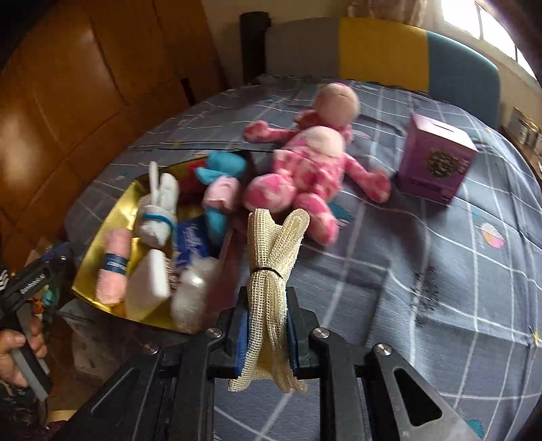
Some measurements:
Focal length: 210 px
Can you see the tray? Yep.
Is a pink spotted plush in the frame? Yep.
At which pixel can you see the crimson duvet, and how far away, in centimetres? No crimson duvet in view, so I can't say.
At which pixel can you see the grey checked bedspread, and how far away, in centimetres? (440, 271), 18 cm
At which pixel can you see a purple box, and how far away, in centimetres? (437, 159), 19 cm
